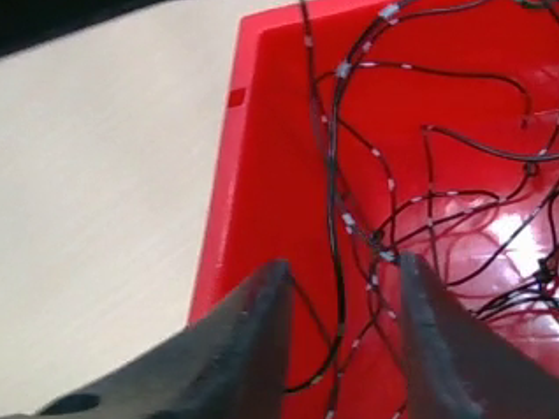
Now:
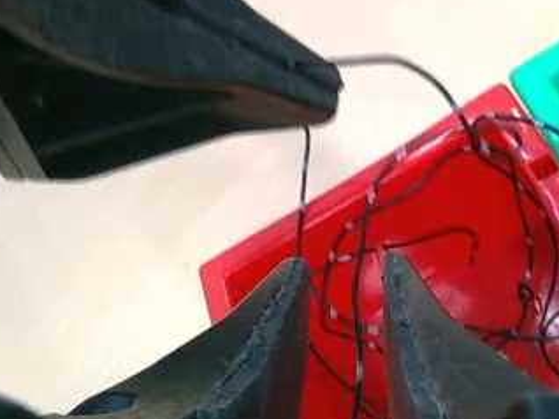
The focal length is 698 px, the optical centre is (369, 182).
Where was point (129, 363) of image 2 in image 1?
[122, 304]
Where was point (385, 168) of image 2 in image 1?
moved
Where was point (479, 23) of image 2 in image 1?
out of view
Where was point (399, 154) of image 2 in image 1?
moved
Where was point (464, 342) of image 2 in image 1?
on the gripper
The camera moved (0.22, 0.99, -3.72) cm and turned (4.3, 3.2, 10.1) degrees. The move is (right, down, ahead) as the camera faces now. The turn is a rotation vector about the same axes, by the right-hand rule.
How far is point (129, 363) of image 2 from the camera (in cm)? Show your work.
Match in image 1: (122, 304)
Lens distortion: small
Without the rotation = (122, 304) rotated by (-4.3, -3.2, -10.1) degrees = (103, 409)
Shift in y = 409 - 363 = 46 px
Pixels from centre = 409 - 182 = 227 px
Depth = (focal length * move down - pixels from centre * move ahead) / shift = (698 * 0.99 - 227 * (-3.72)) / 46 = (691.02 - (-844.44)) / 46 = 1535.46 / 46 = 33.4 cm
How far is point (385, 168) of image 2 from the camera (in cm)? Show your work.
Match in image 1: it moved, so can't triangulate
Depth by eye ~ 21.9 cm
